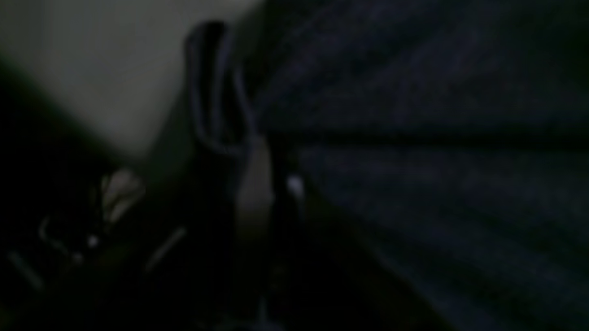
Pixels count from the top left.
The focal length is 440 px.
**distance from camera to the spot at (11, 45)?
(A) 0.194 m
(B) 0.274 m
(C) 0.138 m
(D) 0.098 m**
C

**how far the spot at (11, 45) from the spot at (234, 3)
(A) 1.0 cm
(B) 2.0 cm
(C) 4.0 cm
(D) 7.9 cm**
D

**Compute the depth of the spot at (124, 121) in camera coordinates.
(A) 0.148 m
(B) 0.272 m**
A

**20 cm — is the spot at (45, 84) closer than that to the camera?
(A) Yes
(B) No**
A

